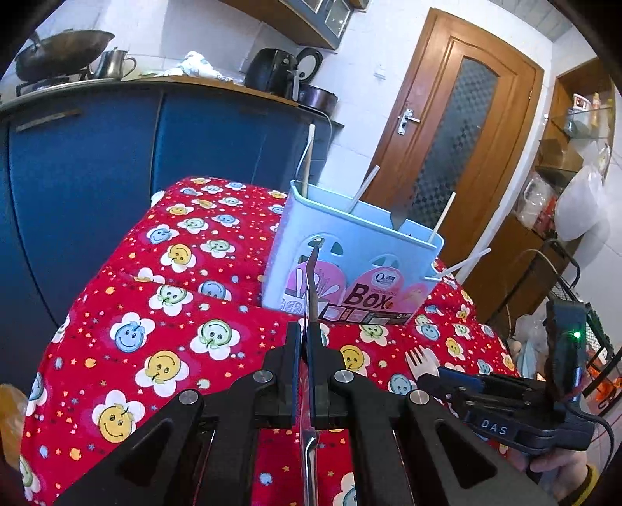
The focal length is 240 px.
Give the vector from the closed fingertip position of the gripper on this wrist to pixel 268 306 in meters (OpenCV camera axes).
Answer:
(-0.036, 0.004, 0.102)

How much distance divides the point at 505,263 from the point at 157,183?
1571 millimetres

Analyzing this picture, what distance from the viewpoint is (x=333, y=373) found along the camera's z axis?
80 millimetres

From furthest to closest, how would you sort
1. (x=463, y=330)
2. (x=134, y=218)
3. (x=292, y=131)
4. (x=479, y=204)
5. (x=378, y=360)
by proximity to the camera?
(x=479, y=204)
(x=292, y=131)
(x=134, y=218)
(x=463, y=330)
(x=378, y=360)

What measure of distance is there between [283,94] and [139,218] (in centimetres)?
91.9

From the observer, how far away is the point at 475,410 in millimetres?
105

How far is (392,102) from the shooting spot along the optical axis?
3.827 feet

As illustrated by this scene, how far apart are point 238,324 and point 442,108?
5.102 feet

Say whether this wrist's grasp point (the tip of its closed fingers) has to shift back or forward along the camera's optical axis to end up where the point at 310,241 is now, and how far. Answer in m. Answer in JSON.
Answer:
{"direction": "forward", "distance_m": 0.061}

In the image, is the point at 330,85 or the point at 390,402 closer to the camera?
the point at 390,402

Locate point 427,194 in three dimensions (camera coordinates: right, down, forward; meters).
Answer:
(0.757, -0.449, 1.316)

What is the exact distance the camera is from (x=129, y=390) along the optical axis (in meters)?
0.12

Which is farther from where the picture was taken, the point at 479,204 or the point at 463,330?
the point at 479,204

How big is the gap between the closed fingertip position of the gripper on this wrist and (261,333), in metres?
0.08

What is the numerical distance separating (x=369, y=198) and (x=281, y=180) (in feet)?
2.08

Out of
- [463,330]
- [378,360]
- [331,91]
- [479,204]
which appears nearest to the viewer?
[378,360]

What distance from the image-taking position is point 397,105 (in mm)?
1142

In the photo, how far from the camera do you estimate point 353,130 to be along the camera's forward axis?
1.35 metres

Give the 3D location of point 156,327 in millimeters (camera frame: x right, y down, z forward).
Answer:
(-122, 50, 165)

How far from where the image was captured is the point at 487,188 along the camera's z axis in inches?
43.83

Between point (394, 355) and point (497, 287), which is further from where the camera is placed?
point (497, 287)

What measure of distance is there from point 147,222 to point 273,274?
0.19 metres

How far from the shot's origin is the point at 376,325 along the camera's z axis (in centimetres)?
25.7

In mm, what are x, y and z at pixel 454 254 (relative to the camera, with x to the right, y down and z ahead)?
(992, -81, 1383)

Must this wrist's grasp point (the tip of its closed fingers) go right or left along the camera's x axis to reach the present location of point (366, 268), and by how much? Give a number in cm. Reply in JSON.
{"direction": "right", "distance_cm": 5.3}

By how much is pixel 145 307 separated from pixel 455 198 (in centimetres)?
158.5

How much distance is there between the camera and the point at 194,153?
1.890 feet
